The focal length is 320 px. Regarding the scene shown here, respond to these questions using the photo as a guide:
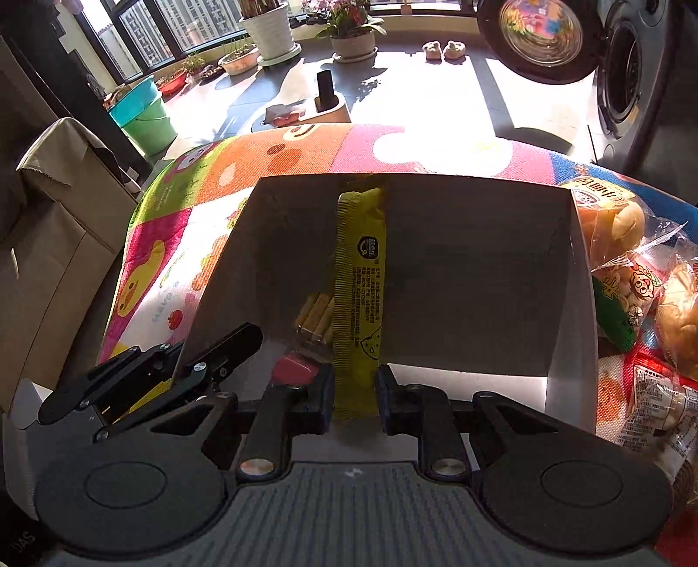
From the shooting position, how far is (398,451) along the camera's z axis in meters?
0.17

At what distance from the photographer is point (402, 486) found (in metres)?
0.05

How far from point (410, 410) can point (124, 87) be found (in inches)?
173.22

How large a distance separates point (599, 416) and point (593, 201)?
13.4cm

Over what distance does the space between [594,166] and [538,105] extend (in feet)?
4.17

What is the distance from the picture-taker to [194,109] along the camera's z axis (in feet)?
5.89

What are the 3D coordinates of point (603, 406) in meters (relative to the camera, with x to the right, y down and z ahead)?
(0.156, 0.070, 0.151)

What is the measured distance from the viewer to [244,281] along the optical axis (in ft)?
0.66

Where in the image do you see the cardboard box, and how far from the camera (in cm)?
(567,305), 15.2 cm

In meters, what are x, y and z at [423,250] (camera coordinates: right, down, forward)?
(0.047, -0.030, 0.216)

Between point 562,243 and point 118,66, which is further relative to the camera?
point 118,66

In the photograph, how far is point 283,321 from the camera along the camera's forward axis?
0.729 ft

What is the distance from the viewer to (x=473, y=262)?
0.686ft

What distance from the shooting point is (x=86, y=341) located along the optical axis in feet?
3.15

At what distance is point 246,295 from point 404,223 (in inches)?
4.36

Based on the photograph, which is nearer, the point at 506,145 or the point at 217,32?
the point at 506,145

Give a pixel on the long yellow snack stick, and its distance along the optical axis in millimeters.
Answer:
(361, 279), 165 millimeters

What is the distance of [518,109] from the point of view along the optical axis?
1.10 metres

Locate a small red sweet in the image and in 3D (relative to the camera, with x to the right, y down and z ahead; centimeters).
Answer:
[293,369], at (-3.6, 4.4, 18.9)
